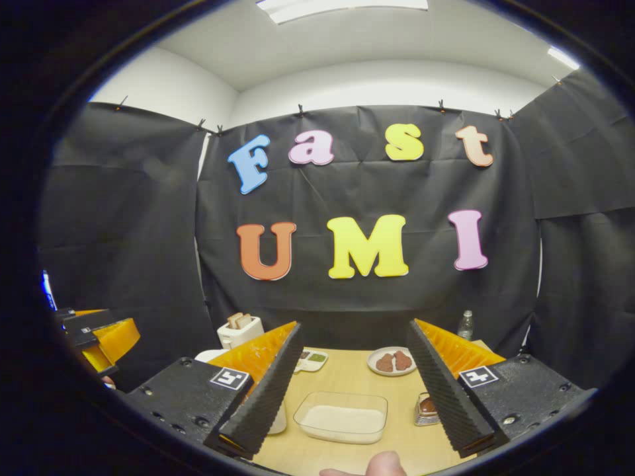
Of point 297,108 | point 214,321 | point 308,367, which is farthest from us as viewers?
point 297,108

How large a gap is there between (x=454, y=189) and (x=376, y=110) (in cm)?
68.1

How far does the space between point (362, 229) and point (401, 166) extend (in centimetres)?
41.0

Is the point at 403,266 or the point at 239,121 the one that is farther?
the point at 239,121

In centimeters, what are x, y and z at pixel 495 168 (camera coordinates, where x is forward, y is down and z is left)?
(77.3, -43.8, -92.5)

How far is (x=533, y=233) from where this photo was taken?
2.154 ft

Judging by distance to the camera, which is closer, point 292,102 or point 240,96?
point 292,102

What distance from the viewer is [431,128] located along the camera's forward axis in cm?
91.4

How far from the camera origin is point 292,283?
0.98 m

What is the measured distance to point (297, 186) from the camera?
3.352 ft

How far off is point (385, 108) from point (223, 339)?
1.54 meters

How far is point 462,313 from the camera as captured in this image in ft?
2.44

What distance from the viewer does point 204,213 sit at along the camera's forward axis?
38.53 inches

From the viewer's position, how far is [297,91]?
4.578ft

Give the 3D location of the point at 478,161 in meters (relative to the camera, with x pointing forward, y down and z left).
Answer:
(0.818, -0.480, -0.833)

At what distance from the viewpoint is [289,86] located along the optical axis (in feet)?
4.72

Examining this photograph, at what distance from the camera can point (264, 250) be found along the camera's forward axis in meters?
1.02

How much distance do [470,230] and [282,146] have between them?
107.1 centimetres

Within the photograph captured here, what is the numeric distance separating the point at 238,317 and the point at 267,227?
1.641 ft

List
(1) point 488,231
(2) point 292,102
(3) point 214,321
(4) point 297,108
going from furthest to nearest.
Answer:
(2) point 292,102
(4) point 297,108
(3) point 214,321
(1) point 488,231

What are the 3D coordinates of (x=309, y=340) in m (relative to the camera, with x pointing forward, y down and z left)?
(0.917, 0.555, 0.057)

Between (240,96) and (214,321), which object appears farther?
(240,96)

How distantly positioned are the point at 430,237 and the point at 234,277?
0.97 m
